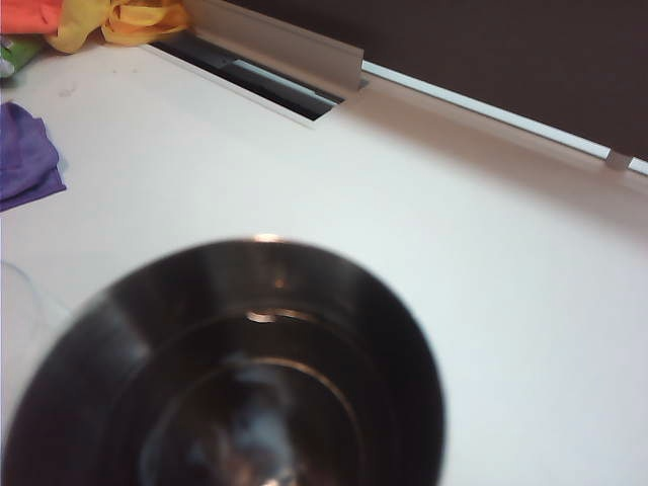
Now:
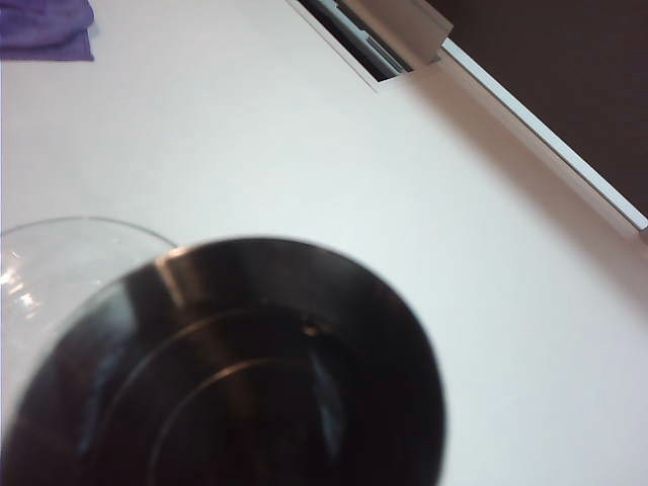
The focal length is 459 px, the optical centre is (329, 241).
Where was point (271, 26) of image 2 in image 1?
[212, 110]
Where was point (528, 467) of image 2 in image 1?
[527, 411]
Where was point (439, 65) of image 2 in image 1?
[370, 87]
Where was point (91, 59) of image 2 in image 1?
[64, 188]
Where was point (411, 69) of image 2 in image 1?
[342, 100]
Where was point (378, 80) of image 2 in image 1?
[313, 119]
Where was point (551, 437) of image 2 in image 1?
[547, 377]
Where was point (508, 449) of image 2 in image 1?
[502, 399]
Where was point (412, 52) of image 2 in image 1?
[341, 85]
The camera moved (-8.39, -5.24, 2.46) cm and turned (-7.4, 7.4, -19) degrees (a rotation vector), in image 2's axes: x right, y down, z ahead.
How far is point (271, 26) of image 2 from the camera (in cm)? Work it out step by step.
In image 1: (212, 110)
Lens distortion: small
Without the rotation = (212, 110) rotated by (7.4, -7.4, 19) degrees = (204, -7)
Parallax in x = 204 - 271 = -67 px
Pixels from centre = 204 - 329 = -125 px
Depth = (focal length × move right - pixels from centre × move ahead) / parallax = (459 × (-8.39) - (-125) × 2.46) / (-67) = (-3851.01 - (-307.5)) / (-67) = -3543.51 / (-67) = 52.9 cm
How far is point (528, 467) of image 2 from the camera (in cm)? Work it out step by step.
In image 1: (527, 411)
Lens distortion: small
Without the rotation = (527, 411) rotated by (7.4, -7.4, 19) degrees = (404, 383)
Parallax in x = 404 - 528 = -124 px
Pixels from centre = 404 - 329 = 75 px
Depth = (focal length × move right - pixels from centre × move ahead) / parallax = (459 × (-8.39) - 75 × 2.46) / (-124) = (-3851.01 - 184.5) / (-124) = -4035.51 / (-124) = 32.5 cm
